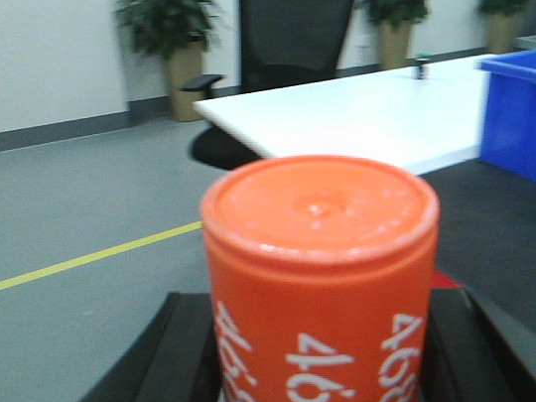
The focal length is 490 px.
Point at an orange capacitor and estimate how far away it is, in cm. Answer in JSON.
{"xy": [320, 296], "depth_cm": 7.8}
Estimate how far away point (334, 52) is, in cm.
190.3
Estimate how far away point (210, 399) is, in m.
0.10
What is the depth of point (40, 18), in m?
2.89
